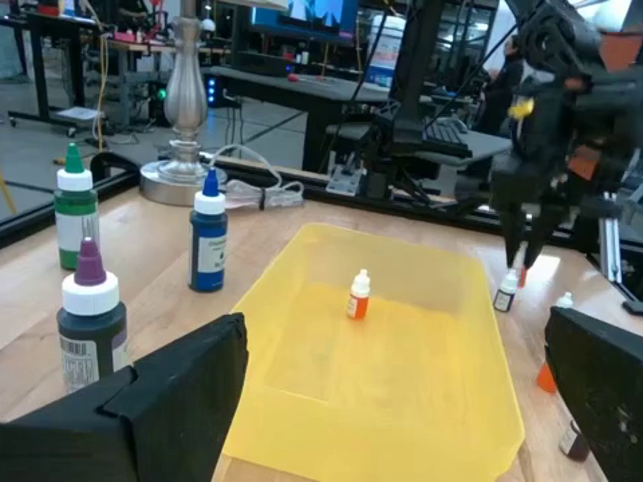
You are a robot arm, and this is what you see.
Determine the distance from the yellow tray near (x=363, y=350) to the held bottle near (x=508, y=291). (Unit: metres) approximately 0.2 meters
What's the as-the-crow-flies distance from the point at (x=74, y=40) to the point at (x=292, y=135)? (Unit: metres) approximately 1.9 meters
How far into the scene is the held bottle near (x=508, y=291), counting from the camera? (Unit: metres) approximately 0.5 meters
